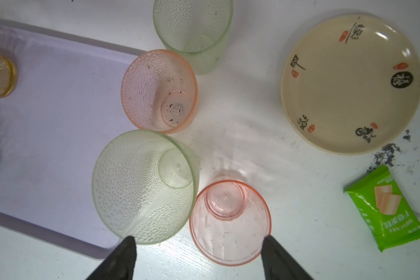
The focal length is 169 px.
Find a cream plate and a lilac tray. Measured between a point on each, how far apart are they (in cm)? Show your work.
Cream plate: pixel (350, 83), depth ≈ 20.8 cm
Lilac tray: pixel (50, 117), depth ≈ 25.0 cm
Gap in the image plane ≈ 40.9 cm
Depth gap = 25.0 − 20.8 = 4.2 cm
Total distance = √(gap in the image plane² + depth gap²) = √(40.9² + 4.2²) = 41.1 cm
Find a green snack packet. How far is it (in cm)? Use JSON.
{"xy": [386, 208], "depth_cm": 19.2}
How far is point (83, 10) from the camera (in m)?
0.25
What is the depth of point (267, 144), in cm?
22.2
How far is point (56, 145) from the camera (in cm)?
25.0
